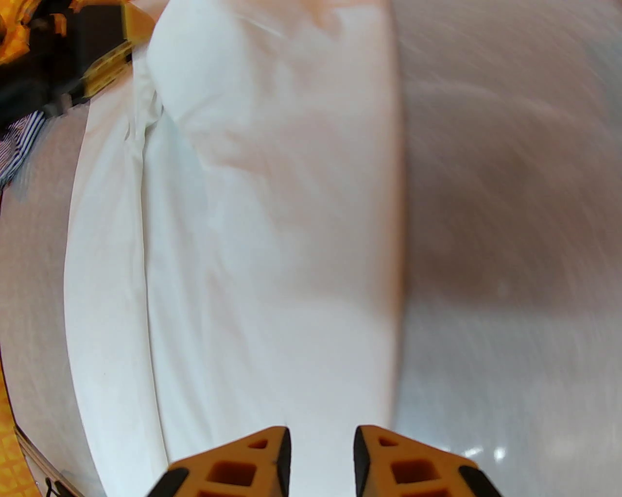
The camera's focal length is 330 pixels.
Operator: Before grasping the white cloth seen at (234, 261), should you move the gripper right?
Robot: no
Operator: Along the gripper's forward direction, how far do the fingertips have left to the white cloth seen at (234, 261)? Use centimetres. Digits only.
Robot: 11
